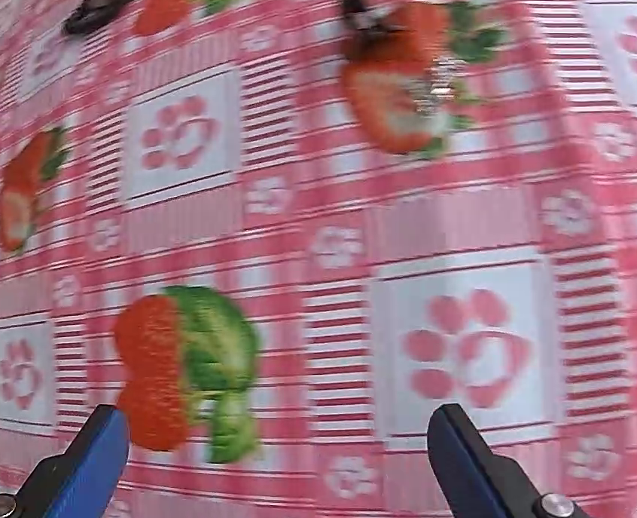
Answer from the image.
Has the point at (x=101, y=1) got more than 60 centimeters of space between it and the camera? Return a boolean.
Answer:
false
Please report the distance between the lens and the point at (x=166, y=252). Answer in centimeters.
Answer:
About 22 centimeters from the camera.
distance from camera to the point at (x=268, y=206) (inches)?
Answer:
8 inches from the camera.
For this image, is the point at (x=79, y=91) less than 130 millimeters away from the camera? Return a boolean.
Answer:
false
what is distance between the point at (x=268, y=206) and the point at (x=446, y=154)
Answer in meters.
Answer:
approx 0.08 meters
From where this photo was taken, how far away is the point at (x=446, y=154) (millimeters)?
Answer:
Roughly 186 millimeters from the viewpoint.
